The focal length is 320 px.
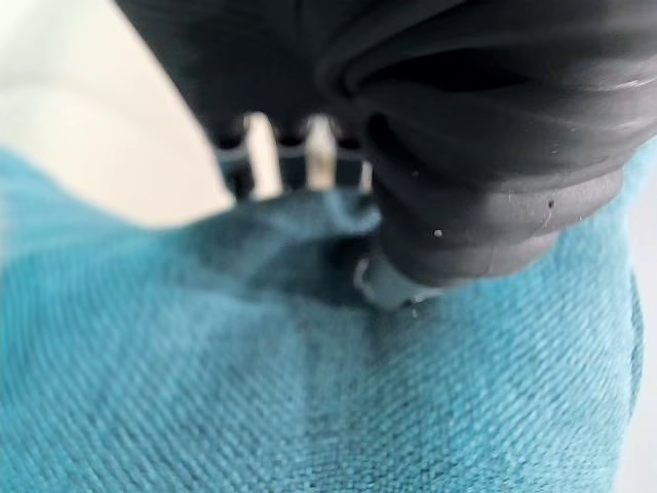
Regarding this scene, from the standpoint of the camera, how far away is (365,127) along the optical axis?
0.253ft

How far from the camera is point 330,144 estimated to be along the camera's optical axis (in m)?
0.120

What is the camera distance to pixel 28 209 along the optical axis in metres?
0.139

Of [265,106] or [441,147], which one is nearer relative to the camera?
[441,147]

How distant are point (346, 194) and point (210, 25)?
0.222 feet

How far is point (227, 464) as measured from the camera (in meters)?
0.080

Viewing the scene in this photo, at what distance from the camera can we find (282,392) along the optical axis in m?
0.084

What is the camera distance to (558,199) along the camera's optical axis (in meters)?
0.063

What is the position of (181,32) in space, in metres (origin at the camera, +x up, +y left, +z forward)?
(0.052, 0.034, 0.072)

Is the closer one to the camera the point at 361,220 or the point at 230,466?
the point at 230,466

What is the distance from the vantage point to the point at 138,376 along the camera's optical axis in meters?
0.089

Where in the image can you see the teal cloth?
(307, 411)

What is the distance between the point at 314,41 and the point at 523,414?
9.4cm

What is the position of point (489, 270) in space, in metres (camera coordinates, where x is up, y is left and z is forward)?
(-0.001, -0.034, 0.071)

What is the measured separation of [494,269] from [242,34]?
75 mm

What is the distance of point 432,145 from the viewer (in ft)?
0.203

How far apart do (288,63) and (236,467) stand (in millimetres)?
100

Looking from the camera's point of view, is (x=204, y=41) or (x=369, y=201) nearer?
(x=204, y=41)
